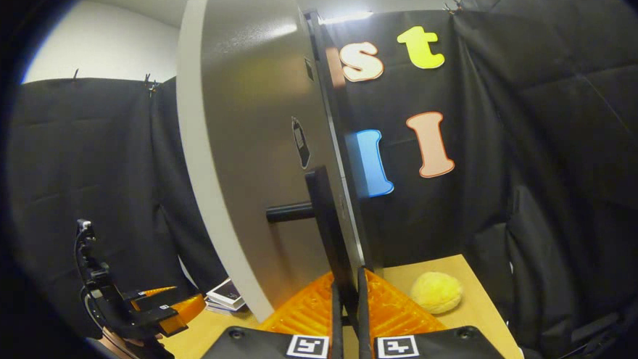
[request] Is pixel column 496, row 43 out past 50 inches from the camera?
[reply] Nope.
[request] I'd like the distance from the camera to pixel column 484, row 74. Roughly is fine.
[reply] 27 inches.
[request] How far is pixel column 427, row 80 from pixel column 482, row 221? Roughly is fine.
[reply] 29 inches.
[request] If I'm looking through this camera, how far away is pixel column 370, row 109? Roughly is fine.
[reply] 33 inches.
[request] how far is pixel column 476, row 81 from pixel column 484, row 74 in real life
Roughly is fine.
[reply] 2 inches.
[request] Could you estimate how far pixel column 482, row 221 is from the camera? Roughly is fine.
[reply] 32 inches.
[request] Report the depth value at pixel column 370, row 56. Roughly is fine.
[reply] 32 inches.
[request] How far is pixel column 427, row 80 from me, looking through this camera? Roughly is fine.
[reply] 31 inches.
